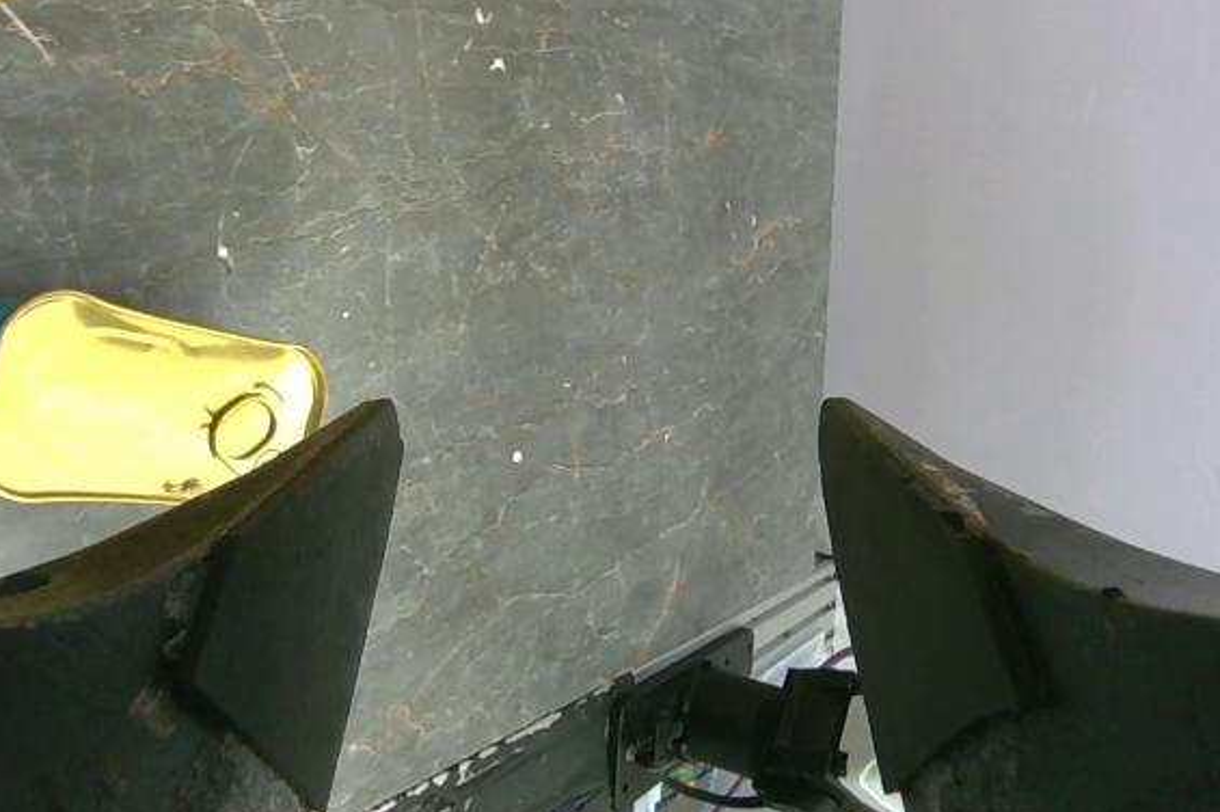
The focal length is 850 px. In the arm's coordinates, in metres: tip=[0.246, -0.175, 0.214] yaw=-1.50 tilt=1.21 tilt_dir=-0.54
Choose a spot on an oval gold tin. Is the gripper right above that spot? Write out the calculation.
Oval gold tin: at (113, 402)
Going straight down, the gripper lands at: (143, 374)
Gap right in the picture ~ -0.009 m
Gap up in the picture ~ -0.007 m
Picture right, in the arm's axes = (cos(yaw), sin(yaw)) = (cos(-1.50), sin(-1.50)) = (0.071, -0.997)
Picture up, in the arm's axes = (-sin(yaw), cos(yaw)) = (0.997, 0.071)
Move = gap right * picture right + gap up * picture up = -0.009 * (0.071, -0.997) + (-0.007) * (0.997, 0.071) = (-0.008, 0.008) m
New position = tip + move = (0.246, -0.175) + (-0.008, 0.008) = (0.238, -0.167) m
Length of the move = sqrt((-0.008)**2 + 0.008**2) = 0.011 m
Lined up (within 0.02 m)? 0.011 < 0.02, so yes
